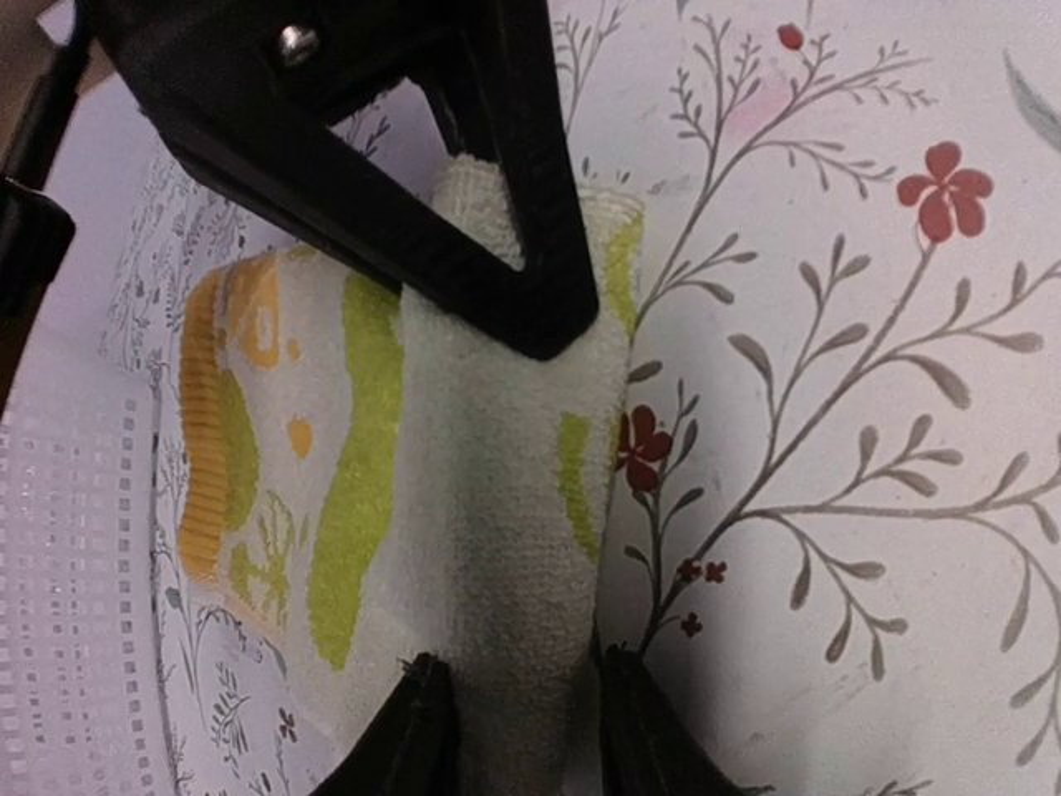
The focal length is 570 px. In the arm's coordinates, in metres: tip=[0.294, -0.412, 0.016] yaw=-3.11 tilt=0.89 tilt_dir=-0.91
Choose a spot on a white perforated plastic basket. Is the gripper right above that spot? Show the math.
White perforated plastic basket: at (83, 728)
Going straight down, the gripper lands at: (527, 676)
Offset right in the image ≈ -0.231 m
Offset up in the image ≈ -0.085 m
Image right, in the arm's axes = (cos(yaw), sin(yaw)) = (cos(-3.11), sin(-3.11)) = (-1.000, -0.032)
Image up, in the arm's axes = (-sin(yaw), cos(yaw)) = (0.032, -1.000)
Move = offset right × image right + offset up × image up = -0.231 × (-1.000, -0.032) + (-0.085) × (0.032, -1.000) = (0.228, 0.092) m
Goal = tip + move = (0.294, -0.412) + (0.228, 0.092) = (0.522, -0.320) m
Length of the move = √(0.228² + 0.092²) = 0.246 m
Lined up (within 0.02 m)? 0.246 ≥ 0.02, so no
